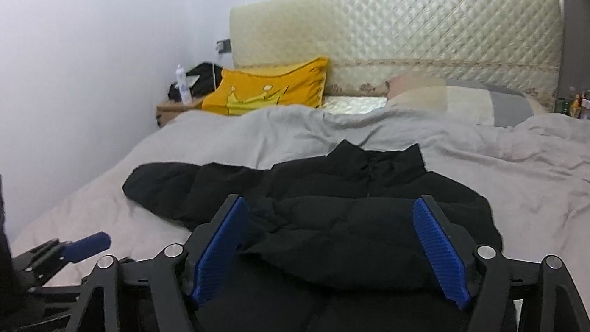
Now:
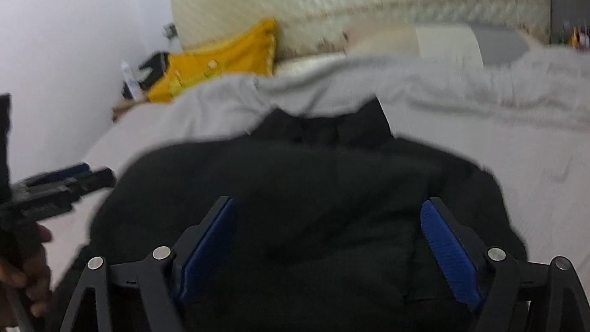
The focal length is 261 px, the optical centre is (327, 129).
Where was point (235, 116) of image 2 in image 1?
[306, 142]
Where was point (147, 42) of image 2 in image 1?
[197, 51]
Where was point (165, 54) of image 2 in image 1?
[216, 67]
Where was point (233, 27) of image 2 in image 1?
[288, 58]
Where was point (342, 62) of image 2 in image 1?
[391, 111]
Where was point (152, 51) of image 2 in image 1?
[202, 60]
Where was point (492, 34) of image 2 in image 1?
[505, 98]
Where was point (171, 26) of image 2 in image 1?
[225, 42]
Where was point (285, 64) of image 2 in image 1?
[332, 99]
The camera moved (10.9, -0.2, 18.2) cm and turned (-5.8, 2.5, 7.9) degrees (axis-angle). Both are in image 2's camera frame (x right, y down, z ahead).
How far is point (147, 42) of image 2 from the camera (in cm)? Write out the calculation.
In image 1: (197, 51)
Lens distortion: too large to triangulate
Estimated depth ≈ 133.7 cm
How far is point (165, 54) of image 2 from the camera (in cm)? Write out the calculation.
In image 1: (216, 67)
Lens distortion: too large to triangulate
Estimated depth ≈ 129.0 cm
